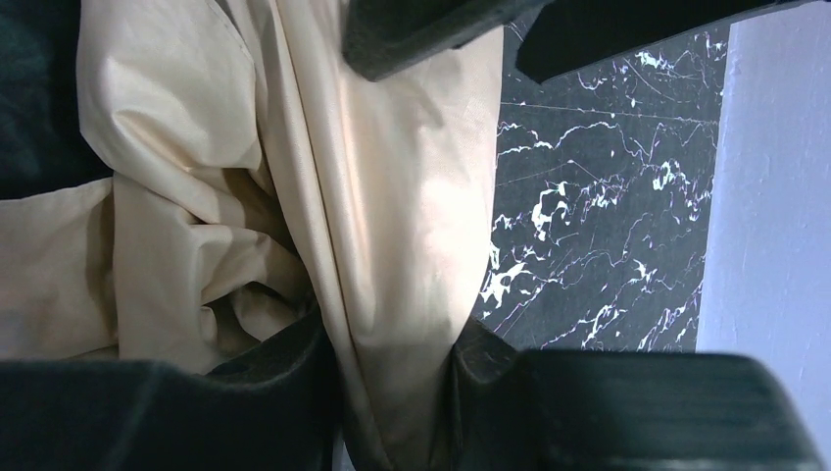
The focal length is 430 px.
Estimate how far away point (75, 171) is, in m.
0.103
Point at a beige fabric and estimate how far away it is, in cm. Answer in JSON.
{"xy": [234, 123], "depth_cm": 8.9}
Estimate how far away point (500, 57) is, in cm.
11.5
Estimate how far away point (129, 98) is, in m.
0.080
